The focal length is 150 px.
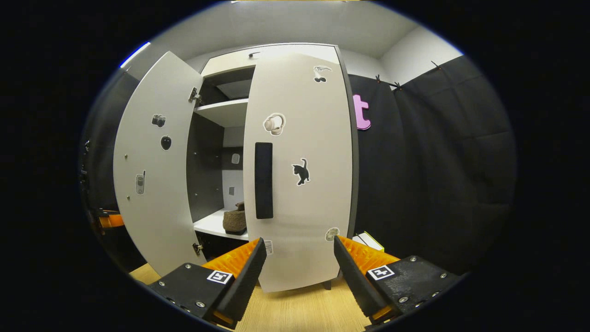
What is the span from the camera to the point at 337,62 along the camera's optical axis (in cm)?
37.5

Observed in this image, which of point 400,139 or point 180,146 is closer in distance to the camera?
point 180,146

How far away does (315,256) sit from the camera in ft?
1.167

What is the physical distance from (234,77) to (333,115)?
0.446 meters

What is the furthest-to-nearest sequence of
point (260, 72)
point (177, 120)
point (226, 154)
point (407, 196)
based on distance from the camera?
point (407, 196) → point (226, 154) → point (260, 72) → point (177, 120)

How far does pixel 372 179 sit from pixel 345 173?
0.584 meters

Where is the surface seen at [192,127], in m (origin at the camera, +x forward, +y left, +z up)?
(0.406, 0.367, 0.169)

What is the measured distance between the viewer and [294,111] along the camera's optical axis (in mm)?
362

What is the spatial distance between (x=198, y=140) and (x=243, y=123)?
0.243m

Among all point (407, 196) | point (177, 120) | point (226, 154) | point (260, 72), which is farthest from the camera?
point (407, 196)

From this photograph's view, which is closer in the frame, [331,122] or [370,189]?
[331,122]

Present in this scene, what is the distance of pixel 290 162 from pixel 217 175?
440mm

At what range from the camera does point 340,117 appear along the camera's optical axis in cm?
36.9

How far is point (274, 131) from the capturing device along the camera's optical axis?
0.355m

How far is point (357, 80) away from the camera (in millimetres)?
884

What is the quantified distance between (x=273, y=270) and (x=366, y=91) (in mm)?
1305

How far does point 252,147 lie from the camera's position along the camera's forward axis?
34.5cm

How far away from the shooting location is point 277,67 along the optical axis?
370 mm

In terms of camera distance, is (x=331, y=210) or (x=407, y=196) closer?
(x=331, y=210)

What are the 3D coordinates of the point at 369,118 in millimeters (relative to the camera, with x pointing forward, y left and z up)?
(854, -508, 400)

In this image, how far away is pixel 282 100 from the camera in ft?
1.189

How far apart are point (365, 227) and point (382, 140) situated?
2.166ft

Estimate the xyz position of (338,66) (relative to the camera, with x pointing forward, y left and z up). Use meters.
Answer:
(0.374, -0.150, 0.412)
